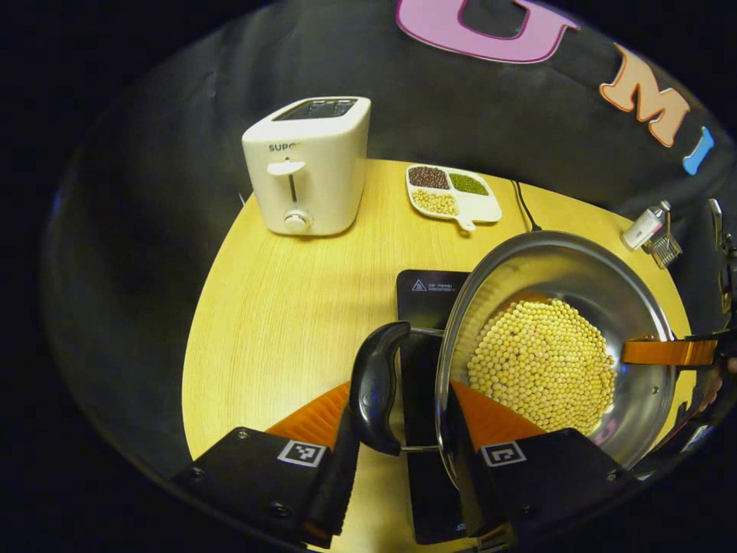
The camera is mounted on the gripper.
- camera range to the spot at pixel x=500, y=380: 152 millimeters.
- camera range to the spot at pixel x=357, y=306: 256 millimeters.
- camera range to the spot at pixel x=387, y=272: 283 millimeters.
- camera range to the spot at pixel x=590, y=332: 168 millimeters.
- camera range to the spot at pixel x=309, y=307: 253 millimeters.
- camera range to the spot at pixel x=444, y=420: 96 millimeters.
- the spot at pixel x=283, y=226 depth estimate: 292 millimeters.
